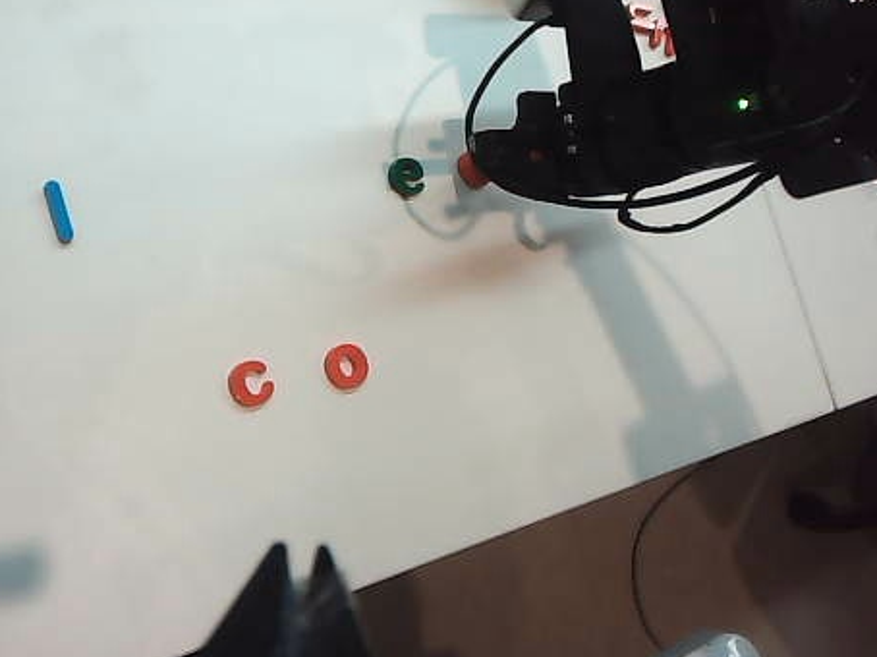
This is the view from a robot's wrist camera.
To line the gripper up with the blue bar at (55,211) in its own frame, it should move 157 millimetres left and 125 millimetres down.
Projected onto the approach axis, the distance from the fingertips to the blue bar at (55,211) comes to 319 millimetres.
